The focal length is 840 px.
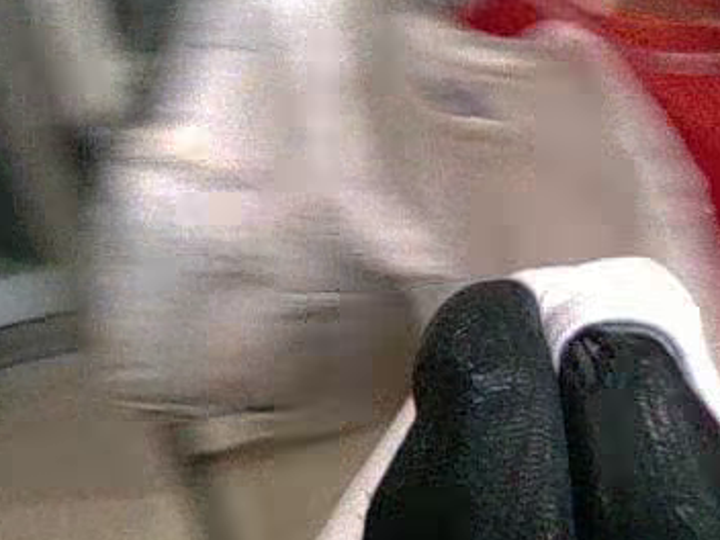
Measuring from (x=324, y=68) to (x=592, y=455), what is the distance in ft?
1.090

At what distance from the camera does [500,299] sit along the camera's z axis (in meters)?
0.084

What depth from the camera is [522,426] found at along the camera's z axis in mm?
65

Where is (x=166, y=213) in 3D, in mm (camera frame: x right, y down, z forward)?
(-89, -26, 402)

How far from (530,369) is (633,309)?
0.020 m

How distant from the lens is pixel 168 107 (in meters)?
0.420

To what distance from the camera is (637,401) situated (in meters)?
0.067

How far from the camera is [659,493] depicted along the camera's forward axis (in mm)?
59

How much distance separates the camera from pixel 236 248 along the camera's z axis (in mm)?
393

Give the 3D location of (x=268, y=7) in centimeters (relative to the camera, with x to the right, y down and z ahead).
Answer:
(-4.3, -12.5, 40.3)

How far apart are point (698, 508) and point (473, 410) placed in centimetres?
1.9

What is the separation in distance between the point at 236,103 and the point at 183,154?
35mm

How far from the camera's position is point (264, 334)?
16.47 inches

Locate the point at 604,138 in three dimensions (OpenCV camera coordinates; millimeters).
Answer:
(109, -59, 362)

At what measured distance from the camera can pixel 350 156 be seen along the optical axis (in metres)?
0.353

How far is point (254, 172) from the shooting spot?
0.388 meters
